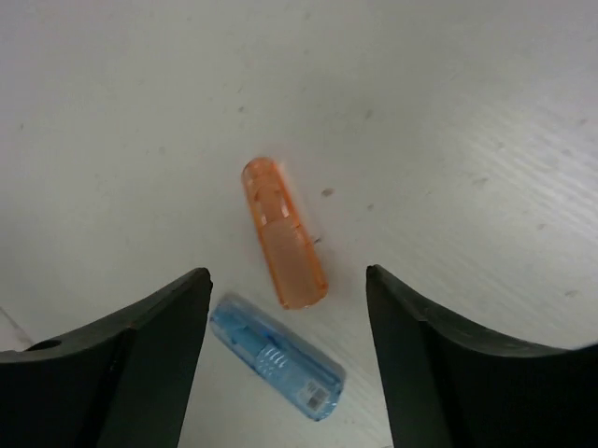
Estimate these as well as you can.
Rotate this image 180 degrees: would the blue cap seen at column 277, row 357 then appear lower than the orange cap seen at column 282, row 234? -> no
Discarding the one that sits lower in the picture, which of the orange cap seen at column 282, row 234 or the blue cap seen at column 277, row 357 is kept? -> the orange cap
